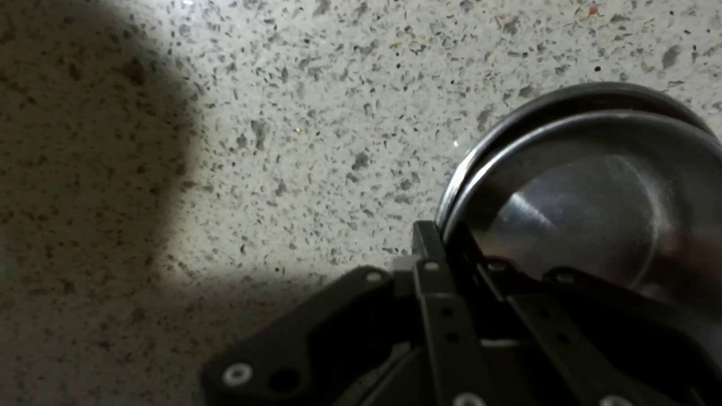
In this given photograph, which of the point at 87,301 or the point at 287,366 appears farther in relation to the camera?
the point at 87,301

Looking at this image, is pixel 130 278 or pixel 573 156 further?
pixel 130 278

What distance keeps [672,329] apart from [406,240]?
123 millimetres

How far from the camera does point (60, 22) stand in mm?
188

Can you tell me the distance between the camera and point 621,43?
18.1 centimetres

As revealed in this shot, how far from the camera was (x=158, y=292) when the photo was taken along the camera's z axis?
22.2 centimetres

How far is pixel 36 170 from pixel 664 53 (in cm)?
30.0

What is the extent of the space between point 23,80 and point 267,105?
116 millimetres

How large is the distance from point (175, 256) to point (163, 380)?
7.8cm

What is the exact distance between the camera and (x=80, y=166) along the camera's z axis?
0.674 feet

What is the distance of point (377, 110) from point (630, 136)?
103 mm

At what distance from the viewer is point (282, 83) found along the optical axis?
0.19 meters

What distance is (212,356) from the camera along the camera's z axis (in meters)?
0.23

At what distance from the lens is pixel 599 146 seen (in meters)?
0.17

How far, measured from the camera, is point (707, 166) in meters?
0.16

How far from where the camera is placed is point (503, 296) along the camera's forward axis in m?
0.11

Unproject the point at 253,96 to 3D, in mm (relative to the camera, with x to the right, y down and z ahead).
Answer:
(-51, -50, 193)

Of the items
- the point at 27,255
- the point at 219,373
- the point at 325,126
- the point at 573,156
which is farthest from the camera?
the point at 27,255

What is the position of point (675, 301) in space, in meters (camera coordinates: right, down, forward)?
(0.138, 0.043, 0.184)

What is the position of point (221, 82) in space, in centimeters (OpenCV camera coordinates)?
(-6.6, -5.7, 19.2)

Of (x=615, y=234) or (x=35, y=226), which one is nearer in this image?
(x=615, y=234)

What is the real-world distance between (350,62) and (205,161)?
85 mm

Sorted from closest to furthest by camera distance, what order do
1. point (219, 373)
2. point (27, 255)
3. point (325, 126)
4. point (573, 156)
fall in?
1. point (219, 373)
2. point (573, 156)
3. point (325, 126)
4. point (27, 255)
